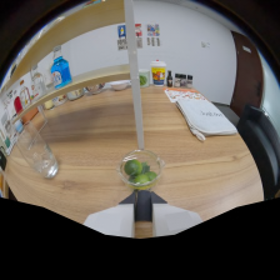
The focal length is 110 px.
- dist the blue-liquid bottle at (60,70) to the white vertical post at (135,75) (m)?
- 0.141 m
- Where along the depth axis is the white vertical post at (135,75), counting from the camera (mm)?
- 128 mm
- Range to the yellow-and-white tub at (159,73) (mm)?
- 481 mm
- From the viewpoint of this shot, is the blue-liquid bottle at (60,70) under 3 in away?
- no
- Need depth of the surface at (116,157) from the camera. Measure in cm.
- 22.8 cm
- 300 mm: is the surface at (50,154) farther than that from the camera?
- no
